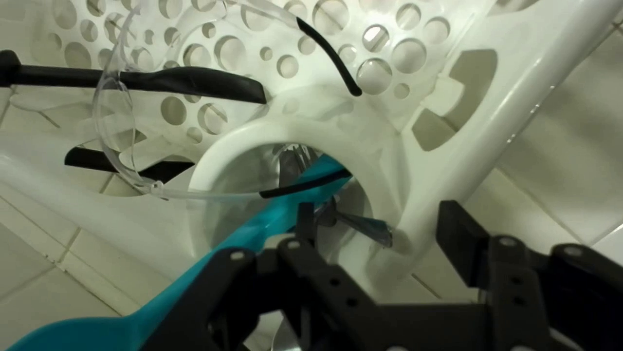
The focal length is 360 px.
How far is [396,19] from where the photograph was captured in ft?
0.794

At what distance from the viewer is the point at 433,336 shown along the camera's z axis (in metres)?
0.084

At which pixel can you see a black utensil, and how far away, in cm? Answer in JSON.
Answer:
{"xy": [210, 84], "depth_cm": 23.5}

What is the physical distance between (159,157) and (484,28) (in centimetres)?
23.7

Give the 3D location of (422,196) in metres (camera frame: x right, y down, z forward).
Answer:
(0.053, 0.009, 0.176)

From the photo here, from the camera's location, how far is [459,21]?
0.774 ft

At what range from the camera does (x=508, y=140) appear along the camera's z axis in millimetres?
161

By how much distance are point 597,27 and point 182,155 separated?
269 mm

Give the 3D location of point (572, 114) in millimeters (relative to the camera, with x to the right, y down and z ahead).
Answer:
(177, -43, 245)

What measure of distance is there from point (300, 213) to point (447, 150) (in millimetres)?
82

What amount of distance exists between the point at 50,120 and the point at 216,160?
22.7 cm

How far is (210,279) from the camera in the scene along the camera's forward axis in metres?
0.103

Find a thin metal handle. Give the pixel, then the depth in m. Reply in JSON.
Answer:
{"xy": [372, 229], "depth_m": 0.184}

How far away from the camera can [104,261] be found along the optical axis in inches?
14.33

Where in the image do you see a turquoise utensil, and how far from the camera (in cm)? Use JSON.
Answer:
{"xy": [238, 239], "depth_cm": 19.9}

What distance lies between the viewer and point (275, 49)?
261mm

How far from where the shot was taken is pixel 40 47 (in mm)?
289

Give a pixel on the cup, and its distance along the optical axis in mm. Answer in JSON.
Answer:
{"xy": [277, 129], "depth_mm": 178}

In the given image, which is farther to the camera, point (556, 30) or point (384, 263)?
point (384, 263)

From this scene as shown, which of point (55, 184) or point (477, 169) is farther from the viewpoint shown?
point (55, 184)

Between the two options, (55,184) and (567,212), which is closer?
(55,184)
